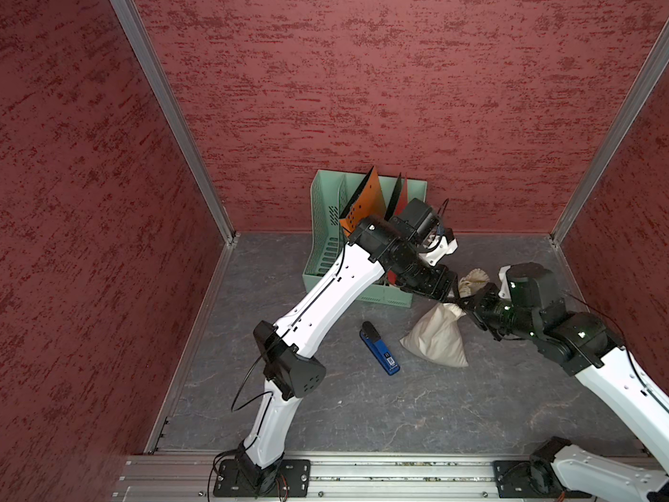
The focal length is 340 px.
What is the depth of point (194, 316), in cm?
106.3
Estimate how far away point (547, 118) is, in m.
0.94
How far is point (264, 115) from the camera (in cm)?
93.3
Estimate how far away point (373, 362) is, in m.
0.94
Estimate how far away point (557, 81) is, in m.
0.86
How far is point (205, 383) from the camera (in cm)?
89.3
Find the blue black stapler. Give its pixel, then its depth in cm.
(380, 349), 91.3 cm
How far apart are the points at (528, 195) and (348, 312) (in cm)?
70.2
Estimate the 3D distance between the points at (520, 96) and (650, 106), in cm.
31.5
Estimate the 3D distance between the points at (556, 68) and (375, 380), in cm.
89.9
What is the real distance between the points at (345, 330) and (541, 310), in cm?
59.7
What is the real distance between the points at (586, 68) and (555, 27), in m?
0.14
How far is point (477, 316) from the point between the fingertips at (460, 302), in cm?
10.2
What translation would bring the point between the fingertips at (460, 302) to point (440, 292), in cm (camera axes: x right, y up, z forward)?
-5.7, 2.6, -8.2
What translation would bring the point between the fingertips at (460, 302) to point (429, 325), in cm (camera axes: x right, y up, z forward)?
-5.3, -6.1, 7.1
